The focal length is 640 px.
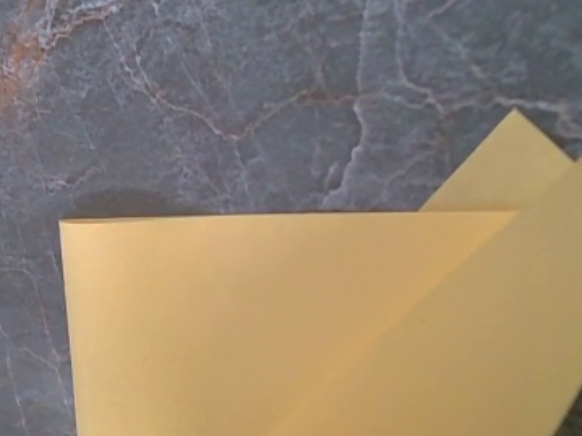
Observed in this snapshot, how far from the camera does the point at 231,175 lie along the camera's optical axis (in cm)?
8.4

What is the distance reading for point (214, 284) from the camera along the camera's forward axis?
86 millimetres

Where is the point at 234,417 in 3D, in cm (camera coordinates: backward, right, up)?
(-8.6, -0.8, -2.8)

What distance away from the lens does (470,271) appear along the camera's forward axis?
70 millimetres

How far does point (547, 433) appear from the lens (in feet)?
0.220

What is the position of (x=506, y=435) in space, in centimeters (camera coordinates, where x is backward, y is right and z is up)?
(-6.9, 2.3, -2.4)

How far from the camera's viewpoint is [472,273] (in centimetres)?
7.0

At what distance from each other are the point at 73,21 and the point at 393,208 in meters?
0.058

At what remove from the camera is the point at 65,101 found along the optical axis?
0.099 metres

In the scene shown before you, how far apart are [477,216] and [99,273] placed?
58mm

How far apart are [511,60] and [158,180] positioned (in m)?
0.048

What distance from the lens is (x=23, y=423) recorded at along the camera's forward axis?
113 millimetres

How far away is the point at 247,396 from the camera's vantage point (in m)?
0.084

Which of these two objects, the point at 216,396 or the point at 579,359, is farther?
the point at 216,396

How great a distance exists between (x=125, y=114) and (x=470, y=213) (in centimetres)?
5.1

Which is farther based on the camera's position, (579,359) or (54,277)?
(54,277)

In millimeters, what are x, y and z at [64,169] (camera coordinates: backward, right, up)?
(-100, -37, 8)

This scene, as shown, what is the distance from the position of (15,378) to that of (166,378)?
41 mm

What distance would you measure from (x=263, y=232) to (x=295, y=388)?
0.067ft

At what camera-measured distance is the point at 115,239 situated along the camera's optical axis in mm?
94

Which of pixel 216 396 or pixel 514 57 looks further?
pixel 216 396

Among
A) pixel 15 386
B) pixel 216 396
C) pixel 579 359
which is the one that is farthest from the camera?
pixel 15 386

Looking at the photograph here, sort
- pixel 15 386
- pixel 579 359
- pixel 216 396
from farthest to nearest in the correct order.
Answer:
pixel 15 386 → pixel 216 396 → pixel 579 359
